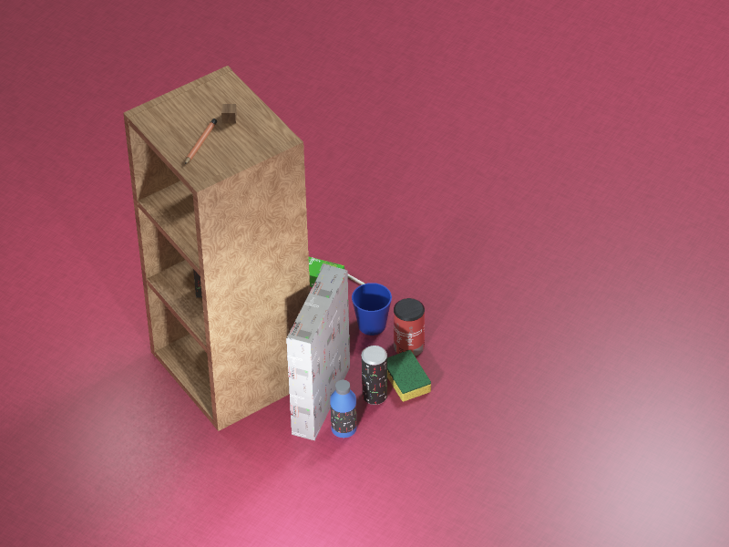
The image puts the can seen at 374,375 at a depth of 4.94 m.
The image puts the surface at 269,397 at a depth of 5.00 m.
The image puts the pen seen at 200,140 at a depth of 4.55 m.
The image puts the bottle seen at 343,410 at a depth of 4.89 m.
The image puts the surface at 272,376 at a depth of 4.96 m.
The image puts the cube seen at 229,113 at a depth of 4.58 m.
